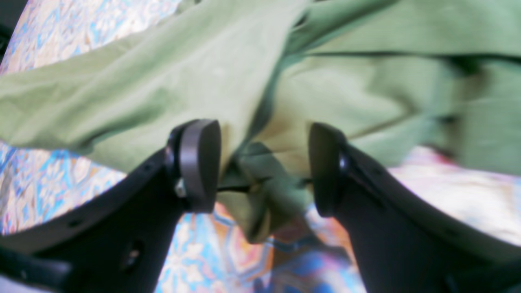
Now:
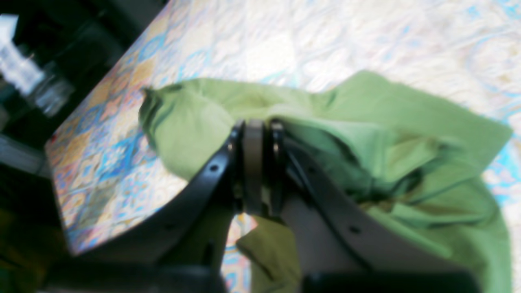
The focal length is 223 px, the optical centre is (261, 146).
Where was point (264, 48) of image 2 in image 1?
out of view
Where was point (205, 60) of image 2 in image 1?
[55, 11]
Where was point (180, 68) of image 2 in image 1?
[36, 32]
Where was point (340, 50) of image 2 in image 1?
out of view
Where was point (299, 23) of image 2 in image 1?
out of view
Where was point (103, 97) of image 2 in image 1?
out of view
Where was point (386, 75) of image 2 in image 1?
out of view
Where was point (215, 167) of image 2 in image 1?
on the gripper
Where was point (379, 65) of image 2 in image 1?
out of view
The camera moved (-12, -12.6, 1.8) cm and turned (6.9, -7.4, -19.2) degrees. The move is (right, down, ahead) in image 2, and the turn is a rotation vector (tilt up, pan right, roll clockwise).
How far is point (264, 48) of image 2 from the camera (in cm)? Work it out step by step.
Match in image 1: out of view, so can't triangulate
Estimated depth ~ 40.5 cm
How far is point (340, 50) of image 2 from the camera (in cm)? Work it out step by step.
Match in image 1: out of view, so can't triangulate
Estimated depth ~ 32.6 cm
